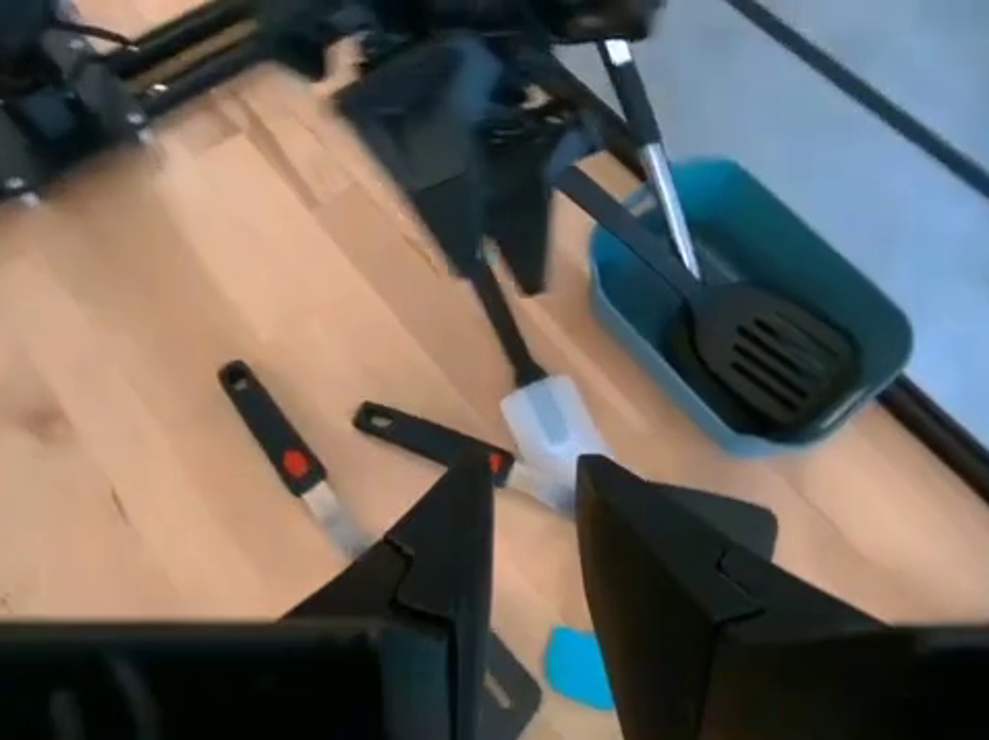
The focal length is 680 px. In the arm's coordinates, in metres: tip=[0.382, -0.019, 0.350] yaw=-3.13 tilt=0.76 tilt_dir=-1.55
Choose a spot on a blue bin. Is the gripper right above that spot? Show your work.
Blue bin: at (865, 311)
Where the gripper would land: (497, 615)
Error right in the image ~ 0.252 m
Error up in the image ~ 0.194 m
Image right, in the arm's axes = (cos(yaw), sin(yaw)) = (cos(-3.13), sin(-3.13)) = (-1.000, -0.012)
Image up, in the arm's axes = (-sin(yaw), cos(yaw)) = (0.012, -1.000)
Move = error right * image right + error up * image up = 0.252 * (-1.000, -0.012) + 0.194 * (0.012, -1.000) = (-0.250, -0.197) m
New position = tip + move = (0.382, -0.019) + (-0.250, -0.197) = (0.132, -0.216) m
Distance to move = sqrt((-0.250)**2 + (-0.197)**2) = 0.318 m
Lined up (within 0.02 m)? 0.318 >= 0.02, so no
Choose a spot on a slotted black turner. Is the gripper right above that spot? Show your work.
Slotted black turner: at (770, 355)
Where the gripper would land: (497, 615)
Error right in the image ~ 0.196 m
Error up in the image ~ 0.175 m
Image right, in the arm's axes = (cos(yaw), sin(yaw)) = (cos(-3.13), sin(-3.13)) = (-1.000, -0.012)
Image up, in the arm's axes = (-sin(yaw), cos(yaw)) = (0.012, -1.000)
Move = error right * image right + error up * image up = 0.196 * (-1.000, -0.012) + 0.175 * (0.012, -1.000) = (-0.194, -0.177) m
New position = tip + move = (0.382, -0.019) + (-0.194, -0.177) = (0.188, -0.196) m
Distance to move = sqrt((-0.194)**2 + (-0.177)**2) = 0.263 m
Lined up (within 0.02 m)? 0.263 >= 0.02, so no
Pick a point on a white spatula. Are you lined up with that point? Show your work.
White spatula: at (542, 434)
Where the gripper would land: (497, 615)
Error right in the image ~ 0.032 m
Error up in the image ~ 0.124 m
Image right, in the arm's axes = (cos(yaw), sin(yaw)) = (cos(-3.13), sin(-3.13)) = (-1.000, -0.012)
Image up, in the arm's axes = (-sin(yaw), cos(yaw)) = (0.012, -1.000)
Move = error right * image right + error up * image up = 0.032 * (-1.000, -0.012) + 0.124 * (0.012, -1.000) = (-0.031, -0.124) m
New position = tip + move = (0.382, -0.019) + (-0.031, -0.124) = (0.351, -0.143) m
Distance to move = sqrt((-0.031)**2 + (-0.124)**2) = 0.128 m
Lined up (within 0.02 m)? 0.128 >= 0.02, so no
